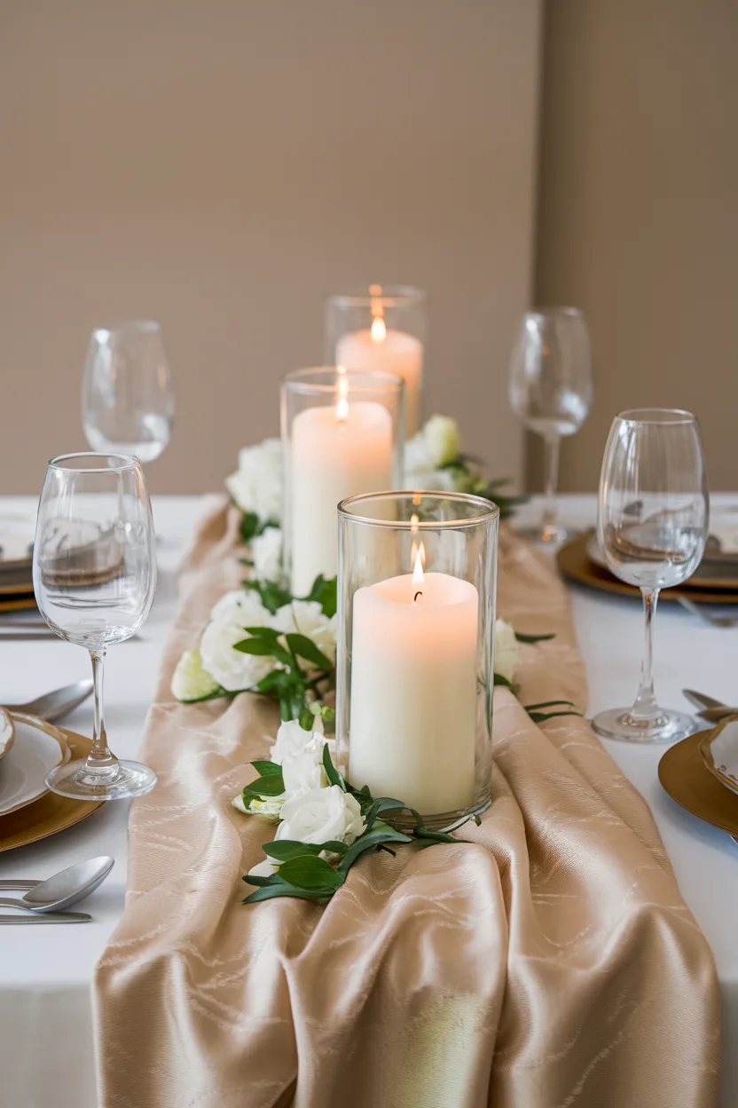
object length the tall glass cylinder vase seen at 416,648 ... 198 mm
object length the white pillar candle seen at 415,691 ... 140 mm
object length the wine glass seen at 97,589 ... 210 mm
